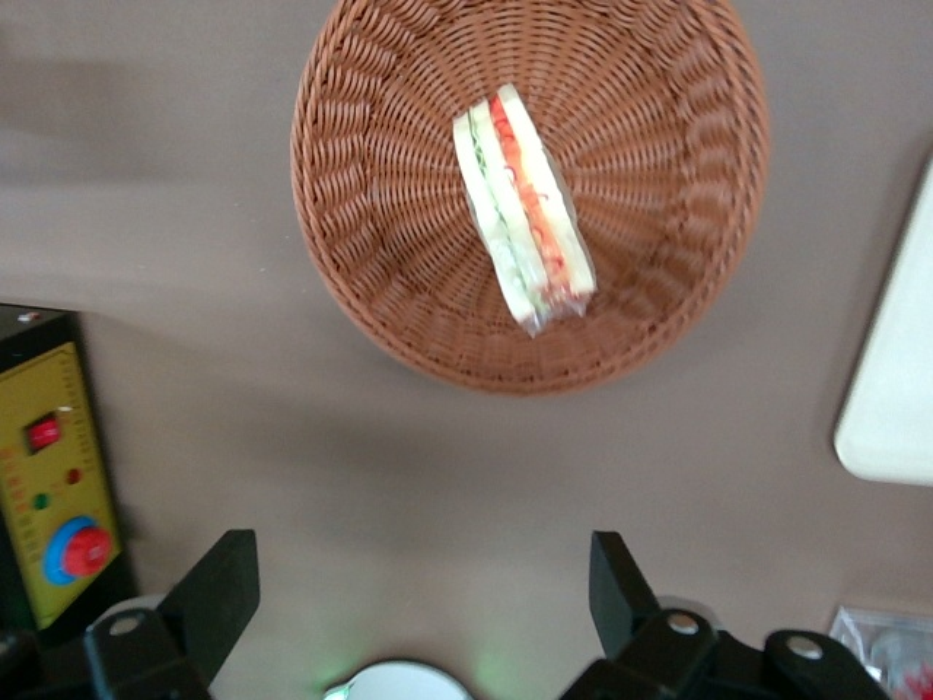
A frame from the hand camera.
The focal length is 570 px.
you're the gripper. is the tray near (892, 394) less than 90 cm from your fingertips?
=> yes
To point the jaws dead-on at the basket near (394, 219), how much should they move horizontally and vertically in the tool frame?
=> left by 4.2 cm and up by 11.0 cm
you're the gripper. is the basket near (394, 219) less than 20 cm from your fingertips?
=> no
